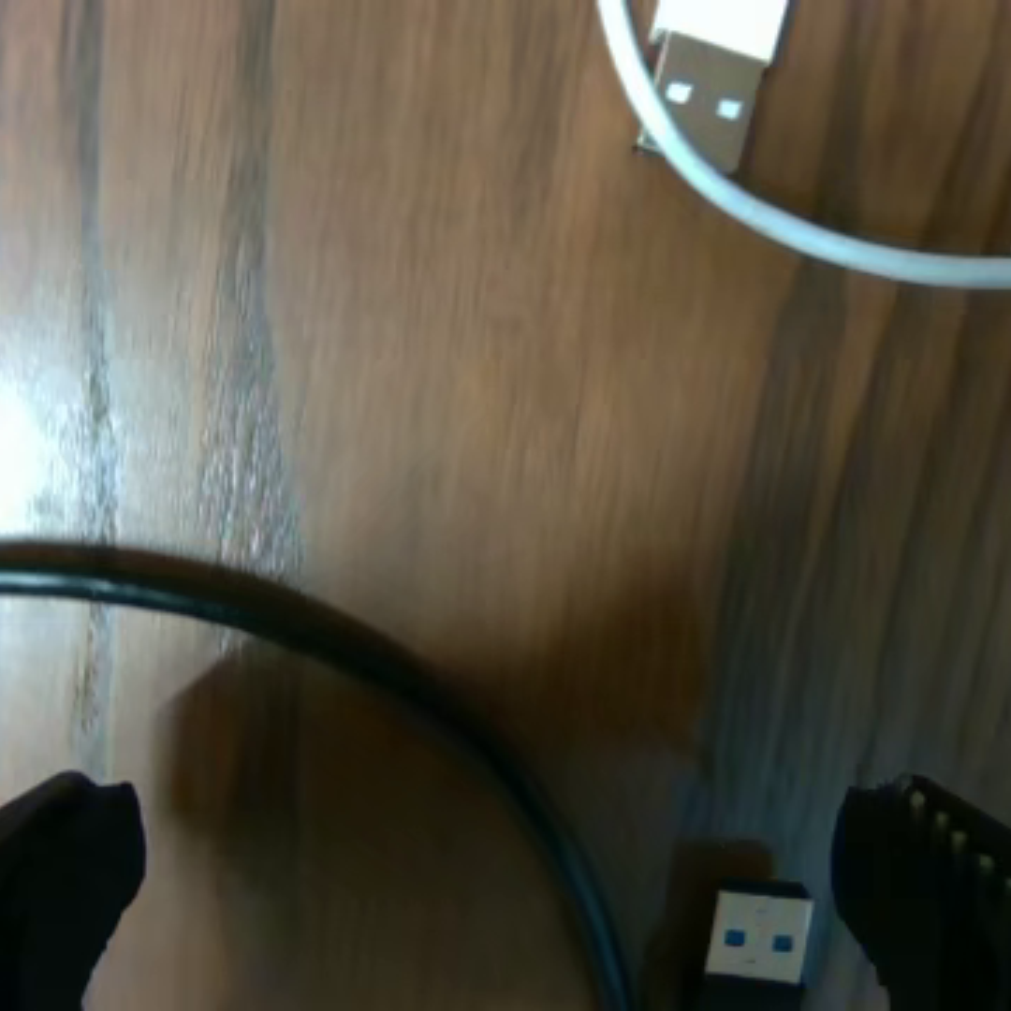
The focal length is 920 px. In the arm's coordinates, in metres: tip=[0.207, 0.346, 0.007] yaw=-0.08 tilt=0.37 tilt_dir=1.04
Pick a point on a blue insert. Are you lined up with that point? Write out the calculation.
Blue insert: pixel (737, 939)
Going straight down, the gripper lands at: (460, 761)
Offset right in the image ≈ 0.036 m
Offset up in the image ≈ -0.025 m
Image right, in the arm's axes = (cos(yaw), sin(yaw)) = (cos(-0.08), sin(-0.08)) = (0.997, -0.080)
Image up, in the arm's axes = (-sin(yaw), cos(yaw)) = (0.080, 0.997)
Move = offset right * image right + offset up * image up = 0.036 * (0.997, -0.080) + (-0.025) * (0.080, 0.997) = (0.034, -0.028) m
Target = tip + move = (0.207, 0.346) + (0.034, -0.028) = (0.241, 0.318) m
Length of the move = sqrt(0.034^2 + (-0.028)^2) = 0.044 m
Lined up (within 0.02 m)? 0.044 >= 0.02, so no
